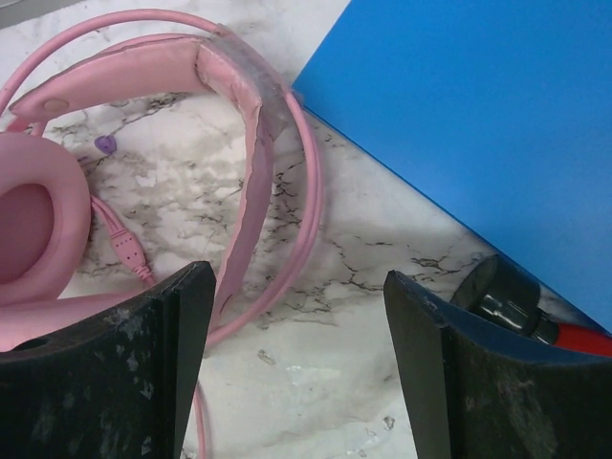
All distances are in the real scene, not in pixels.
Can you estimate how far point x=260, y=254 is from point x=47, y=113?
Around 14.3 centimeters.
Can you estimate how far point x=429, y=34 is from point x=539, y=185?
Around 9.3 centimeters.
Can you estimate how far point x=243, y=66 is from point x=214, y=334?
Around 14.3 centimeters.
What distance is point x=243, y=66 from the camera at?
Around 18.1 centimeters.
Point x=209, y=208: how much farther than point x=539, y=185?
Around 6.2 centimeters.
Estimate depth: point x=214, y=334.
Around 21.1 centimeters.
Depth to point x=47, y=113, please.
Around 20.6 centimeters.
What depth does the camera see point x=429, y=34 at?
Around 18.9 centimeters.
